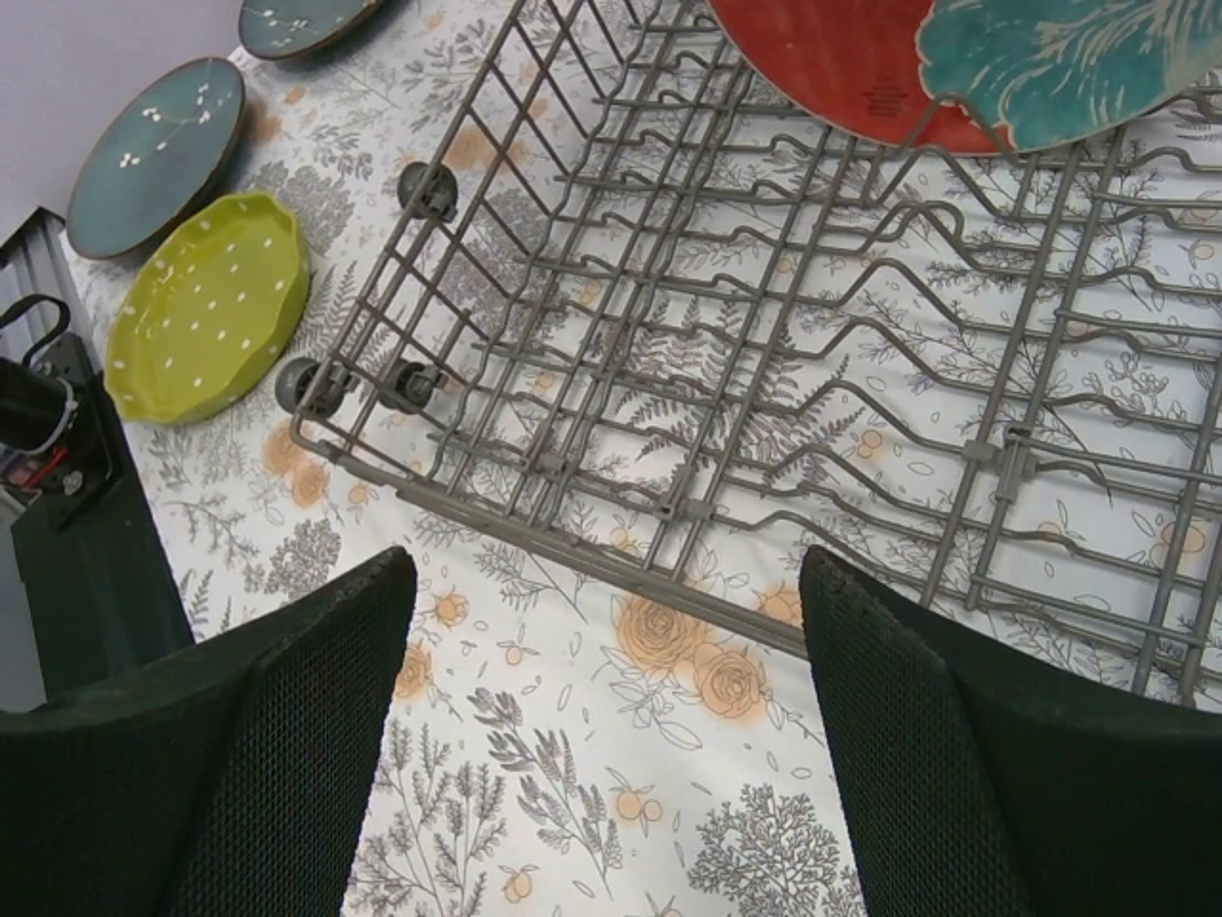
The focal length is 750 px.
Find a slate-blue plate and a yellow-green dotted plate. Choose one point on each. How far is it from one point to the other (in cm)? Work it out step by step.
Slate-blue plate: at (149, 170), depth ≈ 68.6 cm
Yellow-green dotted plate: at (205, 323), depth ≈ 56.0 cm
Difference in the image plane ≈ 20.5 cm
Depth difference = 68.6 - 56.0 = 12.6 cm
Straight-line distance = √(difference in the image plane² + depth difference²) = √(20.5² + 12.6²) = 24.1 cm
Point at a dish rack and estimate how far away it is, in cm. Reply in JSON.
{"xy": [690, 333], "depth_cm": 38.0}
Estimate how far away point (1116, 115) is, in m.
0.302
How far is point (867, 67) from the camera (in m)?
0.343
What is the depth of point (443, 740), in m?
0.364
